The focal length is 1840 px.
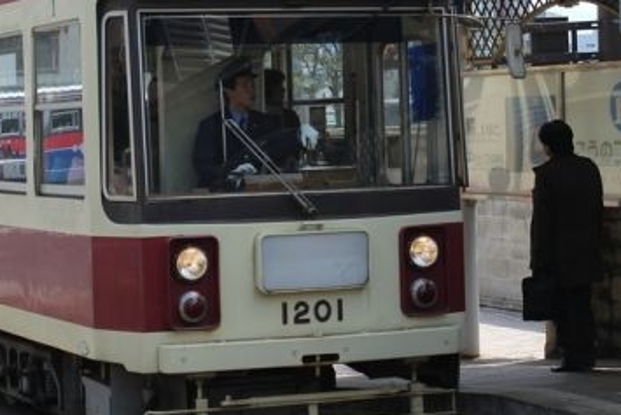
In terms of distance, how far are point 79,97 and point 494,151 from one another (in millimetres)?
5770

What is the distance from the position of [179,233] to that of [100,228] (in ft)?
1.57

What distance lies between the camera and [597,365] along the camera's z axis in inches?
501

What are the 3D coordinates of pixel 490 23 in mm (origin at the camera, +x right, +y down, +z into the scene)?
(1498, -1529, 15328)

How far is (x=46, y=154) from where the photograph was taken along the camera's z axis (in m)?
10.3

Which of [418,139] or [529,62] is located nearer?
[418,139]

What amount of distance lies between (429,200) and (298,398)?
128 cm

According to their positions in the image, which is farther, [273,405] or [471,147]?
[471,147]

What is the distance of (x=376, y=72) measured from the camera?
32.1ft

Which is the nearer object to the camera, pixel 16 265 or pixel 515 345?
pixel 16 265

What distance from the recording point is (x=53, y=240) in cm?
1017

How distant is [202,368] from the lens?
30.4ft

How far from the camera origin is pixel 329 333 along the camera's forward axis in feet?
31.3

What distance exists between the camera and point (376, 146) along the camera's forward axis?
32.3 ft

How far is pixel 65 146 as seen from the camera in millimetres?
9951

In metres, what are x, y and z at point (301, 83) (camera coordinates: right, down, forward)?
(-0.05, -0.65, 9.58)

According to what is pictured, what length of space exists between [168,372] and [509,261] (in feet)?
28.6

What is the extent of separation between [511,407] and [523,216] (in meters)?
6.63

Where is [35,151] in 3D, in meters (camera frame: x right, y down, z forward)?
(-1.56, -0.32, 10.42)

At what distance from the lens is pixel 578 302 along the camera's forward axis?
39.9 feet

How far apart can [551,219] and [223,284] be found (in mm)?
3442
